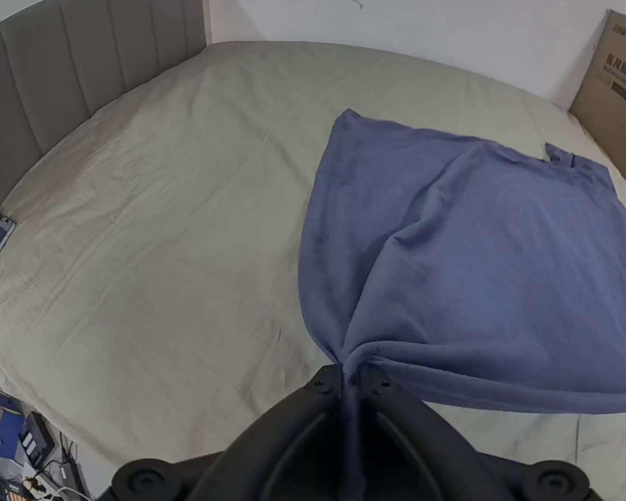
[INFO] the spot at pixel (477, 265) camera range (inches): 10.3
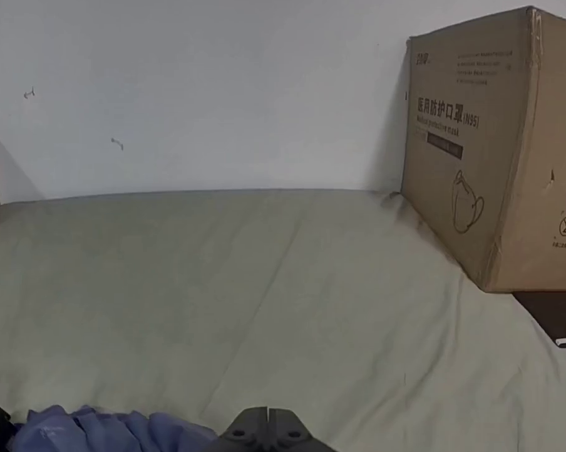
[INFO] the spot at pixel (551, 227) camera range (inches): 20.4
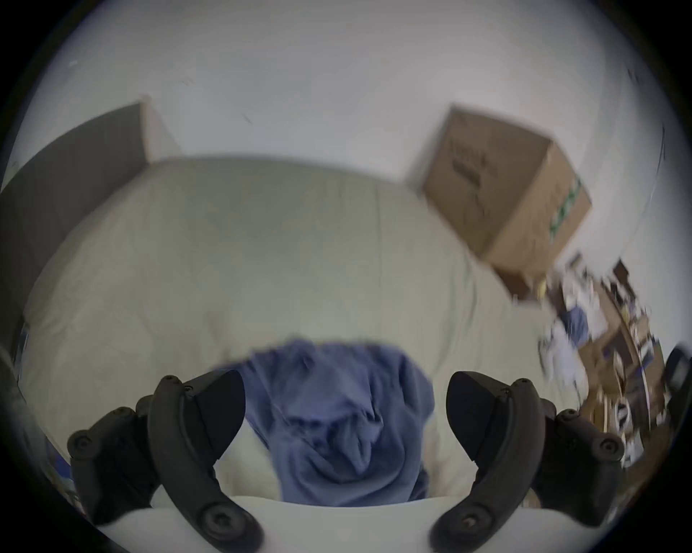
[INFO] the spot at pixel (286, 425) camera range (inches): 7.7
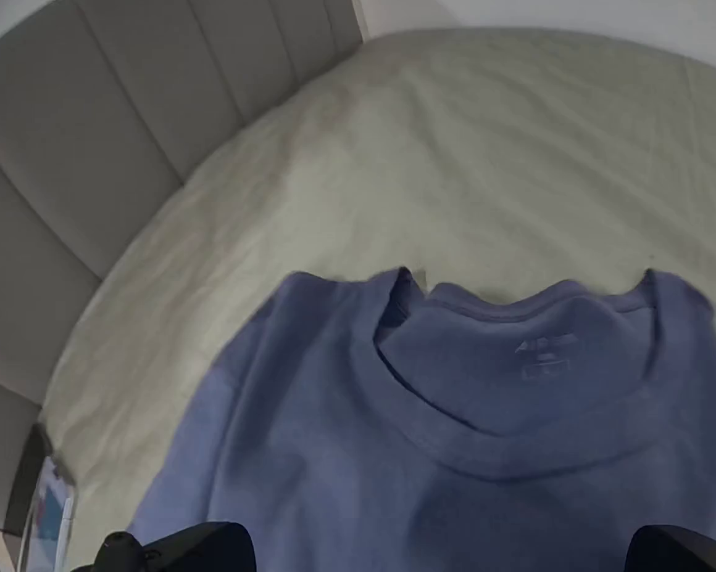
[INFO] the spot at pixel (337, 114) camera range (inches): 15.6
